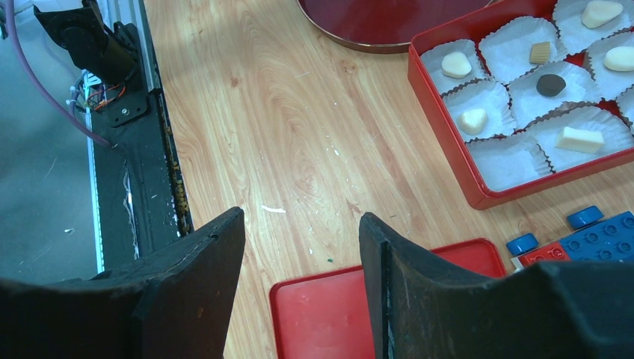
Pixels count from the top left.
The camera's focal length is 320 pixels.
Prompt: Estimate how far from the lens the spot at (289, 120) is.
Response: 437 mm

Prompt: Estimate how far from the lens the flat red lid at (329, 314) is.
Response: 349 mm

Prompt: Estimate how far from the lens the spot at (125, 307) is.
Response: 57 mm

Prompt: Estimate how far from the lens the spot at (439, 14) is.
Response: 426 mm

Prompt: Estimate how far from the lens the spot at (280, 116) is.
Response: 443 mm

